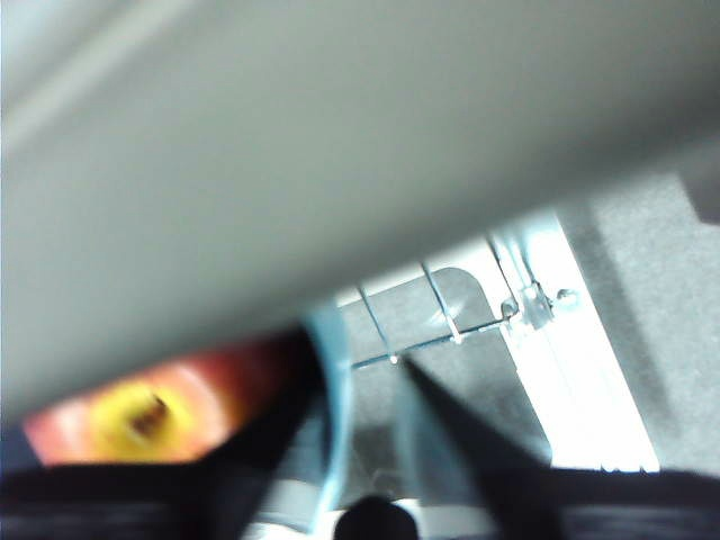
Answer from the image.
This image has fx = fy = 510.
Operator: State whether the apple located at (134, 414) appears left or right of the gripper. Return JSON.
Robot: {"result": "left"}
